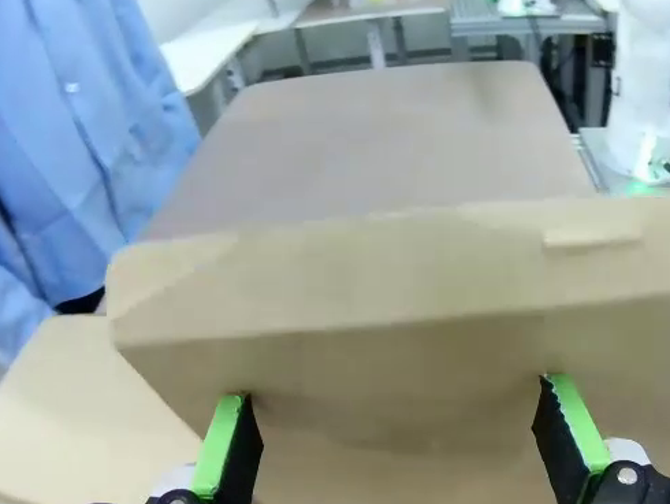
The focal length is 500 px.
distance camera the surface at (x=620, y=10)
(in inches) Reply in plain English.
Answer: Seen from the camera, the surface at (x=620, y=10) lies at a depth of 24.9 in.
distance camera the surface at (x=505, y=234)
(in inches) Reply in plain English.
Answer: Seen from the camera, the surface at (x=505, y=234) lies at a depth of 4.2 in.
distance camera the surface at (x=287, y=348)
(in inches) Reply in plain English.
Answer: Seen from the camera, the surface at (x=287, y=348) lies at a depth of 4.5 in.
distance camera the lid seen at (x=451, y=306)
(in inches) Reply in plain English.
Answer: Seen from the camera, the lid seen at (x=451, y=306) lies at a depth of 4.1 in.
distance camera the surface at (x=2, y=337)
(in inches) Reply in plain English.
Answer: Seen from the camera, the surface at (x=2, y=337) lies at a depth of 19.5 in.
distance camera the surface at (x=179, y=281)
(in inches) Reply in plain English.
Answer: Seen from the camera, the surface at (x=179, y=281) lies at a depth of 4.7 in.
